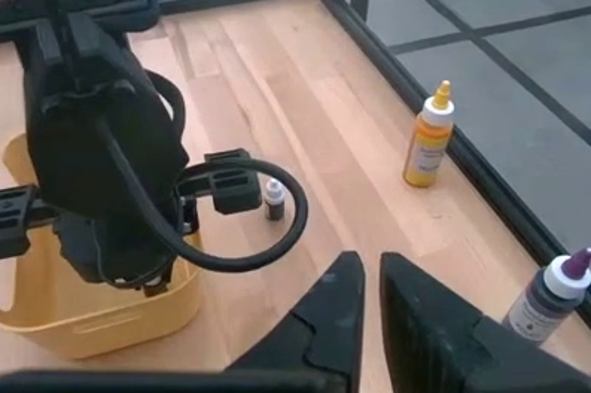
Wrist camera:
Distance the end effector must still advance to draw level with the yellow bottle at [433, 121]? [centimetres]
Answer: Something like 35.3 cm.
I'm aiming for the small bottle at [553, 295]: left or right from here?
Answer: Right, I think.
Is the small bottle at [553, 295] still farther away than 50 cm along the line the tool tip is pointing?
Answer: no
